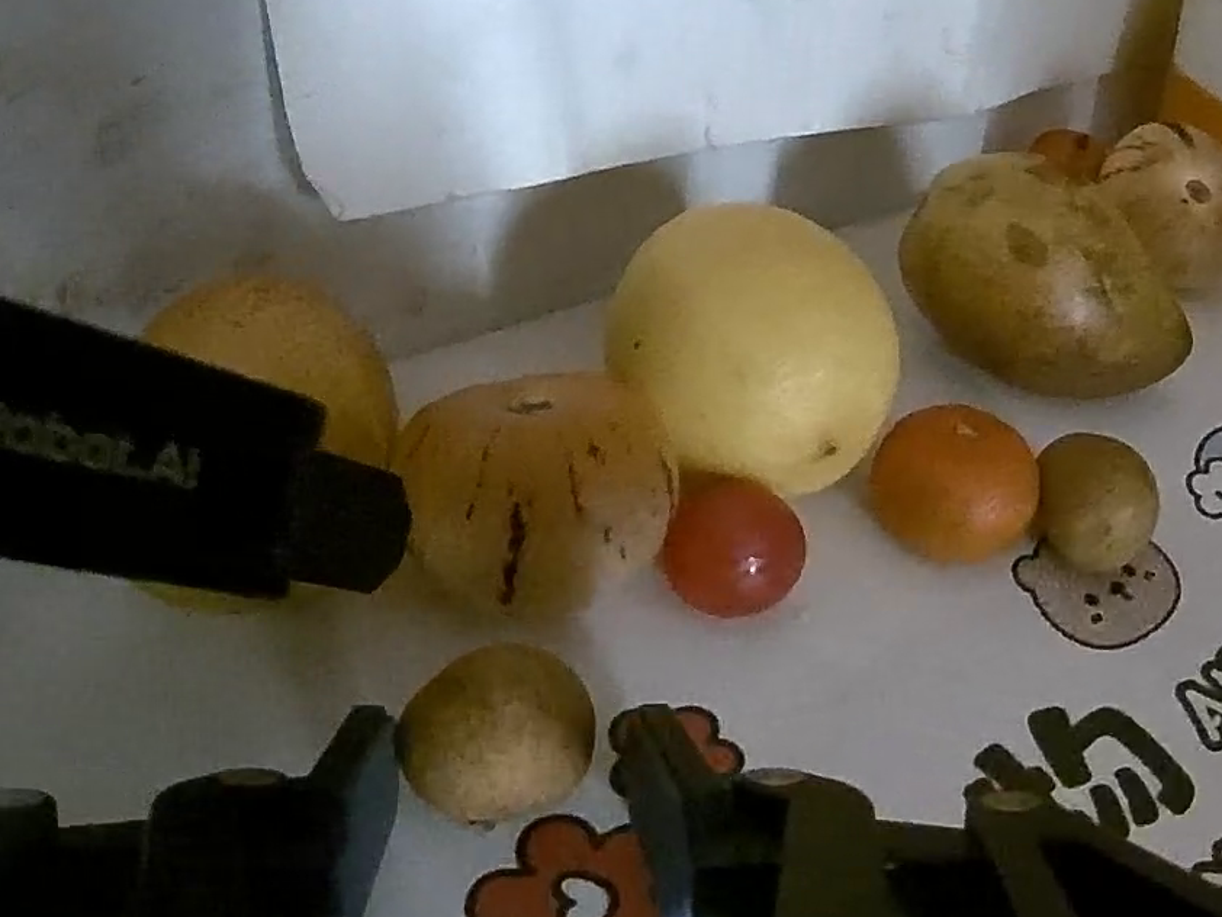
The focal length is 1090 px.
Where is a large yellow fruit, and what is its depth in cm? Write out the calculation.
Position in the image: (745, 321)
Opposite edges: (609, 307), (896, 380)
Span in the image = √((896 − 609)² + (380 − 307)²) = 296 px
True span ≈ 5.5 cm
Depth = focal length × true span / span in the image = 1090 × 5.5 / 296 = 20.3 cm
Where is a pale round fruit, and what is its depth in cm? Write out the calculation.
Position in the image: (502, 727)
Opposite edges: (466, 655), (527, 815)
Span in the image = √((527 − 466)² + (815 − 655)²) = 171 px
True span ≈ 2.5 cm
Depth = focal length × true span / span in the image = 1090 × 2.5 / 171 = 15.9 cm
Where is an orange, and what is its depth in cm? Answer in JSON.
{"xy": [954, 478], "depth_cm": 19.0}
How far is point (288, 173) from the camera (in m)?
0.214
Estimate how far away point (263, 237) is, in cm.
21.9
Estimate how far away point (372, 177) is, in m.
0.199
